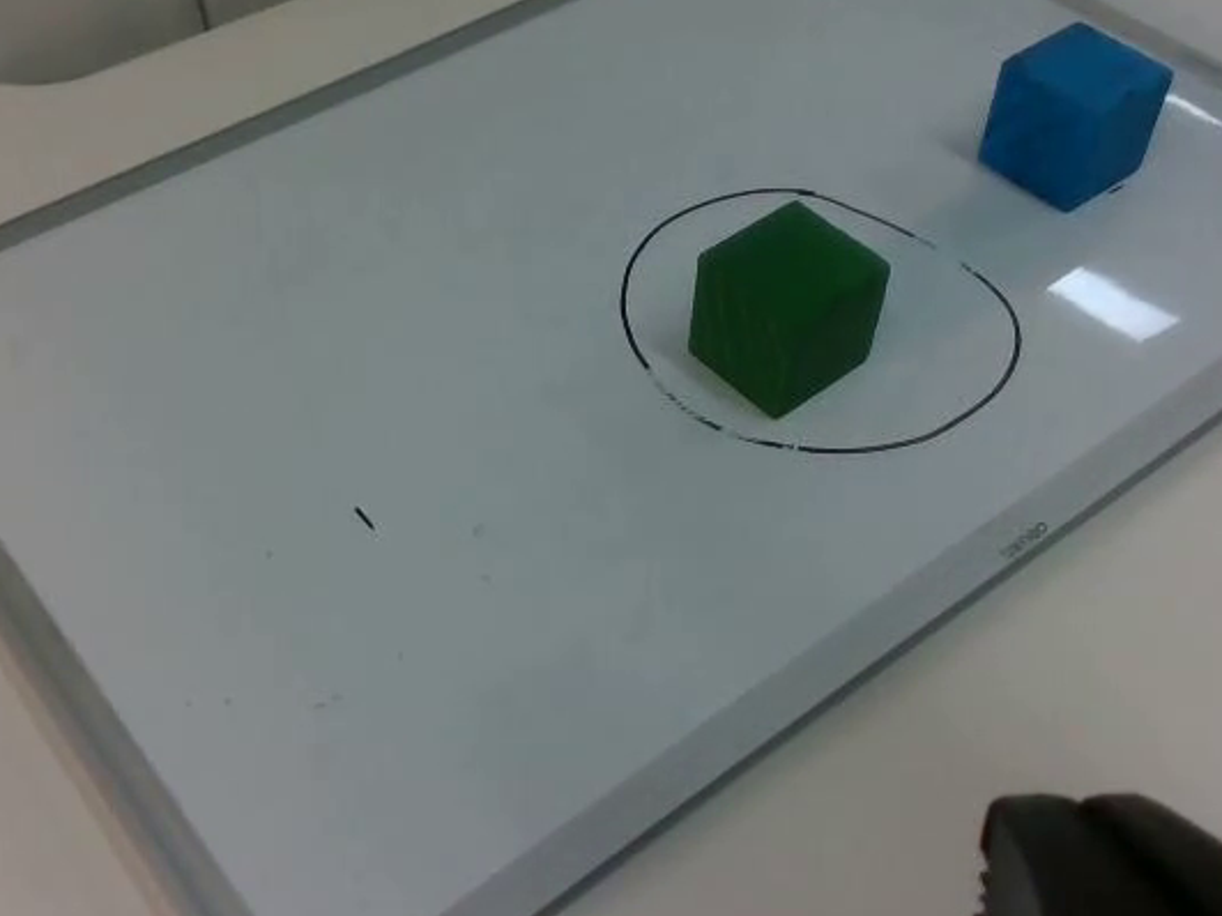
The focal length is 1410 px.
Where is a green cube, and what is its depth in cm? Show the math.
Location: (788, 307)
Edge pixels: (724, 378), (843, 232)
Size in pixels = √((843 - 724)² + (378 - 232)²) = 188 px
True size ≈ 6.8 cm
Depth = focal length · true size / size in pixels = 1410 · 6.8 / 188 = 51.0 cm
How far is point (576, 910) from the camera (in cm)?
40.4
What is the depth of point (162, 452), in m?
0.528
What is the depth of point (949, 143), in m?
0.639
